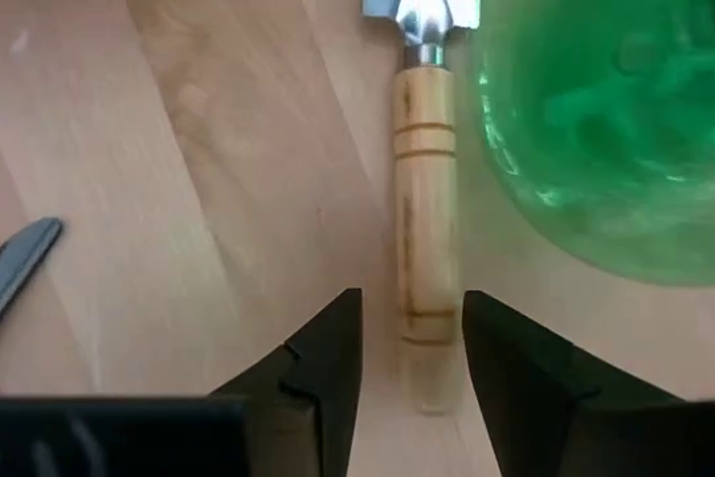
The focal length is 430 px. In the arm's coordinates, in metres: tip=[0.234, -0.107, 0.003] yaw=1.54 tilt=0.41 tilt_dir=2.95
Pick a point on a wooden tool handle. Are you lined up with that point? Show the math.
Wooden tool handle: pixel (428, 239)
Where the gripper would land: (417, 306)
Gap right in the image ≈ 0.003 m
Gap up in the image ≈ 0.018 m
Image right, in the arm's axes = (cos(yaw), sin(yaw)) = (cos(1.54), sin(1.54)) = (0.031, 1.000)
Image up, in the arm's axes = (-sin(yaw), cos(yaw)) = (-1.000, 0.031)
Move = gap right × image right + gap up × image up = 0.003 × (0.031, 1.000) + 0.018 × (-1.000, 0.031) = (-0.018, 0.004) m
New position = tip + move = (0.234, -0.107) + (-0.018, 0.004) = (0.216, -0.103) m
Length of the move = √((-0.018)² + 0.004²) = 0.018 m
Lined up (within 0.02 m)? 0.018 < 0.02, so yes
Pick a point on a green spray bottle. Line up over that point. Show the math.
Green spray bottle: pixel (619, 119)
Where the gripper would land: (417, 306)
Gap right in the image ≈ 0.060 m
Gap up in the image ≈ 0.053 m
Image right, in the arm's axes = (cos(yaw), sin(yaw)) = (cos(1.54), sin(1.54)) = (0.031, 1.000)
Image up, in the arm's axes = (-sin(yaw), cos(yaw)) = (-1.000, 0.031)
Move = gap right × image right + gap up × image up = 0.060 × (0.031, 1.000) + 0.053 × (-1.000, 0.031) = (-0.051, 0.062) m
New position = tip + move = (0.234, -0.107) + (-0.051, 0.062) = (0.183, -0.045) m
Length of the move = √((-0.051)² + 0.062²) = 0.080 m
Lined up before moving (within 0.02 m)? 0.080 ≥ 0.02, so no
